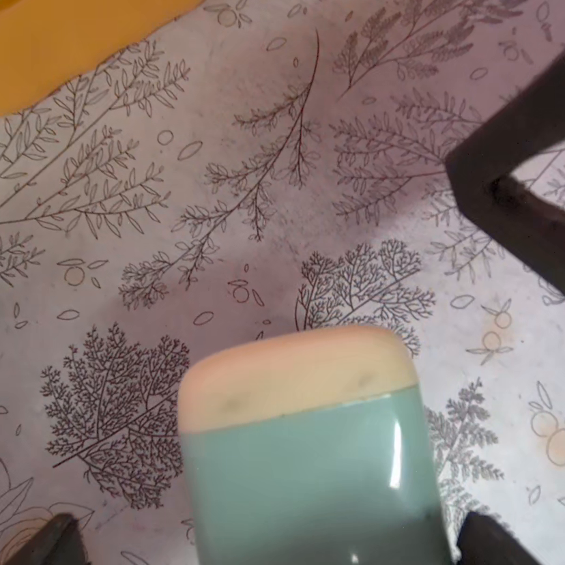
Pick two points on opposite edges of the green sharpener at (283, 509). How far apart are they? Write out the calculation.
Physical size ≈ 4.5 cm
Edge pixels: (193, 524), (438, 486)
Size in pixels = √((438 − 193)² + (524 − 486)²) = 248 px
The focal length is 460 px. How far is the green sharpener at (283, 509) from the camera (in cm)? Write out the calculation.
Distance = focal length × physical size / size in pixels = 460 × 4.5 / 248 = 8.3 cm
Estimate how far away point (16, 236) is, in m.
0.173
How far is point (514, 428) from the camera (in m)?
0.164
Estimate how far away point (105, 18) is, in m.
0.150
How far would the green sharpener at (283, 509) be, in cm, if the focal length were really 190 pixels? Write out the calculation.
Distance = focal length × physical size / size in pixels = 190 × 4.5 / 248 = 3.4 cm
